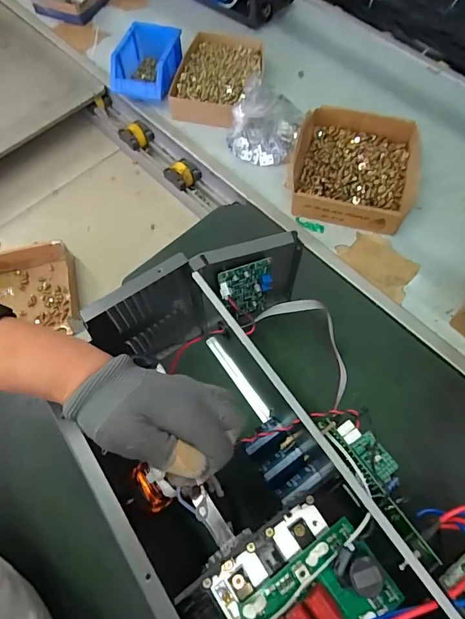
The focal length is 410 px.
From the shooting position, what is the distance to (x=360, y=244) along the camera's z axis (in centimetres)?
68.4

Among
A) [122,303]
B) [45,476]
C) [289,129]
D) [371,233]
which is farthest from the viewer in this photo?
[289,129]

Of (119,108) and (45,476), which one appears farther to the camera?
(119,108)

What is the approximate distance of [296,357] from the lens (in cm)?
59.6

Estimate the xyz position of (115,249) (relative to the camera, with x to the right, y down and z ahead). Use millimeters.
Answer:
(-237, -123, 833)

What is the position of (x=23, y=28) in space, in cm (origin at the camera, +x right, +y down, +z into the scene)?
(-49.1, -66.1, 96.3)

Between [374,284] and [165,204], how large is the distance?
0.429m

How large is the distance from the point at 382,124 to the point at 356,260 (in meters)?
0.273

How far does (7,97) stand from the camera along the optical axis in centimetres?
91.9

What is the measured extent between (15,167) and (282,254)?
2.335 feet

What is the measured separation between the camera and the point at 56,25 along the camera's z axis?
0.940 metres

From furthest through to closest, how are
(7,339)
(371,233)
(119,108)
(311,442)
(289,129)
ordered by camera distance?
(119,108) → (289,129) → (371,233) → (311,442) → (7,339)

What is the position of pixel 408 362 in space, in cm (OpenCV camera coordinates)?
(25.2, 7.6, 58.6)

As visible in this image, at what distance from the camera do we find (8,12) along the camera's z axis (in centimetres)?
98.4

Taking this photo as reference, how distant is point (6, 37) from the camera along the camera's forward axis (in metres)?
0.960

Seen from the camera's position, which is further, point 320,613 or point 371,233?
point 371,233

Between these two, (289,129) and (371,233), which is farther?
(289,129)

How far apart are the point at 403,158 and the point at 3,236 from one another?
0.773 meters

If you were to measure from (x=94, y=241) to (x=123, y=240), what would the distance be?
0.057 metres

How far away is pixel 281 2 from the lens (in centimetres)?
96.0

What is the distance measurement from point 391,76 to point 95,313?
2.625 feet

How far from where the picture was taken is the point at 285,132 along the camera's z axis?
75.5cm

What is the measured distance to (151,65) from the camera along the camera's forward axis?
0.879 m
